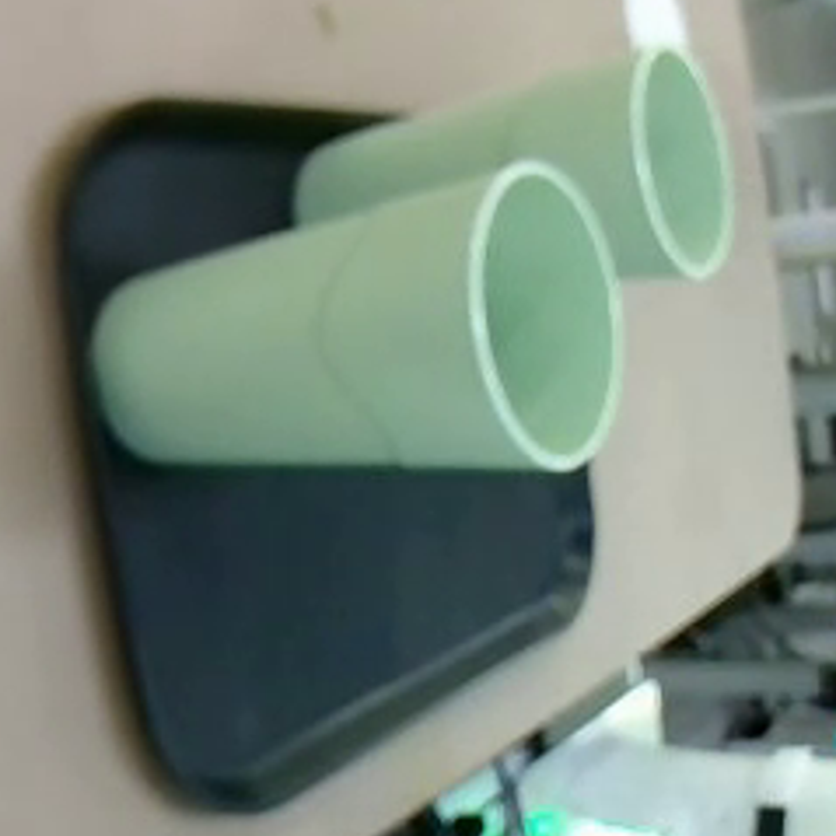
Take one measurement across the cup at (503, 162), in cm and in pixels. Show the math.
Real span ≈ 16.9 cm
Edge pixels: (306, 162), (729, 162)
Apparent span = 729 - 306 = 423 px
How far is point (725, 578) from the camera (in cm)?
88.8
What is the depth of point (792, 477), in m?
1.019
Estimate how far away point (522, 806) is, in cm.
93.7
